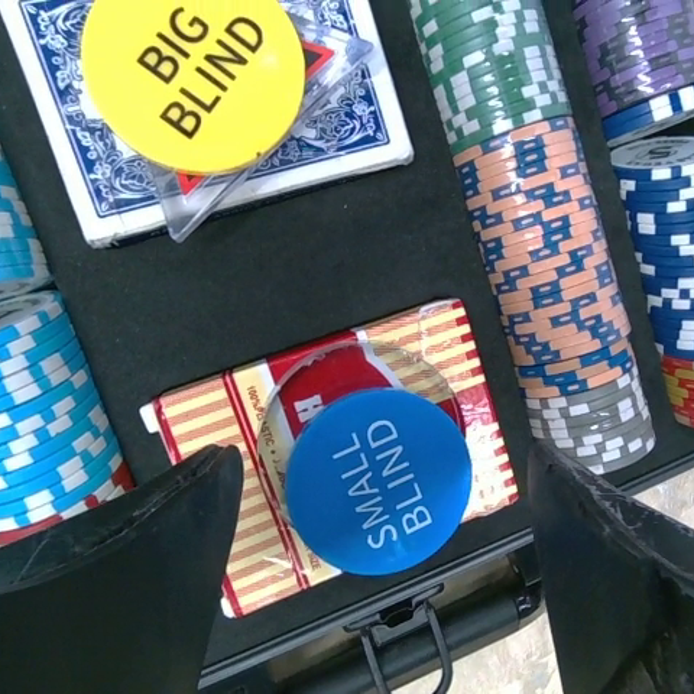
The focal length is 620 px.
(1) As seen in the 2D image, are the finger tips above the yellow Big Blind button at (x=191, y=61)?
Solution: no
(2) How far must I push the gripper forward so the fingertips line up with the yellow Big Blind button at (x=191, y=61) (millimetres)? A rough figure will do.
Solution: 65
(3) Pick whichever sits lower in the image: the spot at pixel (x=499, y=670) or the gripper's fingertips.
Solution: the spot at pixel (x=499, y=670)
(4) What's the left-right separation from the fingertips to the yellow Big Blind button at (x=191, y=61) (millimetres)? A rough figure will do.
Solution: left 44
